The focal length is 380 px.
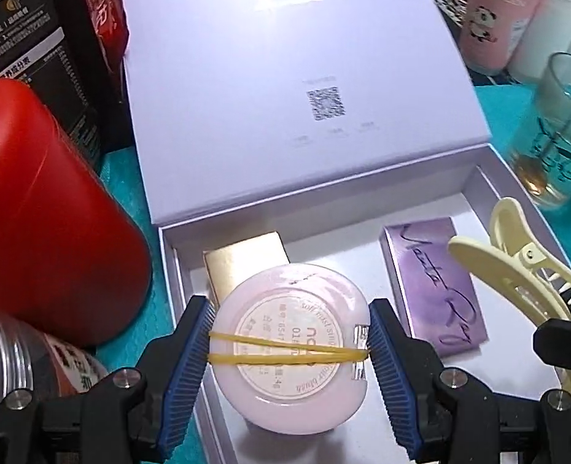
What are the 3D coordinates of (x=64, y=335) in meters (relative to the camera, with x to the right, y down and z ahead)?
(-0.124, 0.060, 0.181)

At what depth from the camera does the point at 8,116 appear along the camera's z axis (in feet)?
0.39

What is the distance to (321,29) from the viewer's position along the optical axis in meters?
0.21

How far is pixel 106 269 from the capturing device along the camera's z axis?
0.19m

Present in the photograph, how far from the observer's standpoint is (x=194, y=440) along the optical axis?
7.49 inches

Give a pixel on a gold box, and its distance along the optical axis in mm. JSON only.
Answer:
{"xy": [244, 262], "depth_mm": 191}

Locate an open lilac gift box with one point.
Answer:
(497, 192)

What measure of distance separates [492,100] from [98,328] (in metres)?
0.38

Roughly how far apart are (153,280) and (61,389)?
112 mm

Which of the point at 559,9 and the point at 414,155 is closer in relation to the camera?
the point at 414,155

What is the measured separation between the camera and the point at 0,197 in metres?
0.11

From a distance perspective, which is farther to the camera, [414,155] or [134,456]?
[414,155]

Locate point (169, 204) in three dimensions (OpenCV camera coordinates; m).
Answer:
(-0.062, -0.014, 0.195)

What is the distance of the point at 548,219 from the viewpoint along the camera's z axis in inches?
10.19

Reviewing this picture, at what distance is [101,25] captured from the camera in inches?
8.31

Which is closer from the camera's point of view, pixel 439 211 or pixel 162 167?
pixel 162 167

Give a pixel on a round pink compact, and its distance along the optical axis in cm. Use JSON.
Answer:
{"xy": [293, 382], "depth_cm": 10.6}

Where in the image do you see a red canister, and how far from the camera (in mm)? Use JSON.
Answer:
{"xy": [11, 210], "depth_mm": 120}

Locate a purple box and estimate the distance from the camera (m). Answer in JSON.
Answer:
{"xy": [435, 290], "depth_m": 0.214}

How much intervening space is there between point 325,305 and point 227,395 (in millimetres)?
41

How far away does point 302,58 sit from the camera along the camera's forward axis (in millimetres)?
208

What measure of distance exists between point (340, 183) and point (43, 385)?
18.3cm
